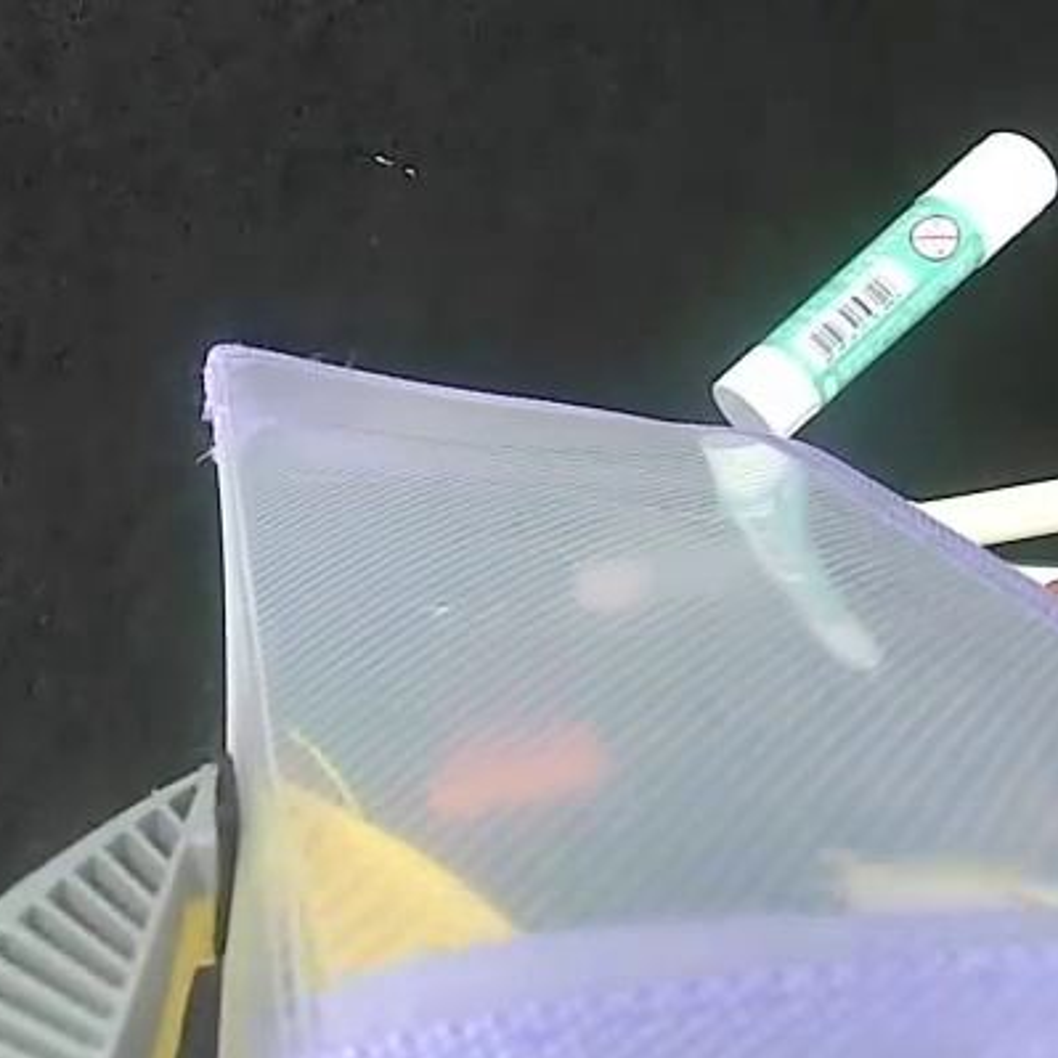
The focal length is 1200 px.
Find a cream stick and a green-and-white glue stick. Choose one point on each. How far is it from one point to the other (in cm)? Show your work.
Cream stick: pixel (1048, 502), depth ≈ 27.6 cm
Green-and-white glue stick: pixel (889, 290), depth ≈ 26.6 cm
Gap across the image ≈ 6.1 cm
Depth gap = 27.6 − 26.6 = 1.0 cm
Total distance = √(gap across the image² + depth gap²) = √(6.1² + 1.0²) = 6.2 cm
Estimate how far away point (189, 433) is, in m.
0.26
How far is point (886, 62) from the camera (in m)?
0.26
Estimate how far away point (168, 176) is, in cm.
25.4
